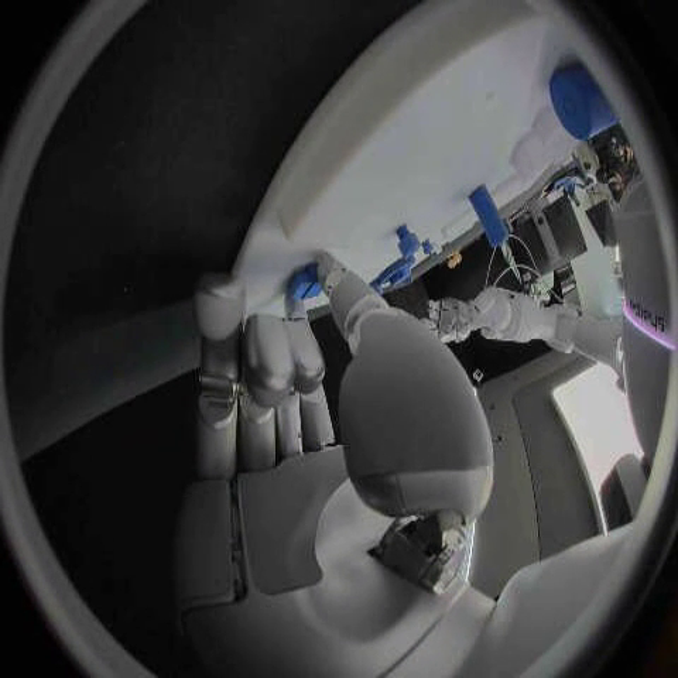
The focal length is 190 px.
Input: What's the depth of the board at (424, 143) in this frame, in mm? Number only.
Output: 45
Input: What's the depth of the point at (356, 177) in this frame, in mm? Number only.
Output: 50
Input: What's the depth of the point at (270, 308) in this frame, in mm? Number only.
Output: 152
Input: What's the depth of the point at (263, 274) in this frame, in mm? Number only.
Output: 101
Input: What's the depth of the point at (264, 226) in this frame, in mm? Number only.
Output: 68
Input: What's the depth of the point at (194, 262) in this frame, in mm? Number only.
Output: 66
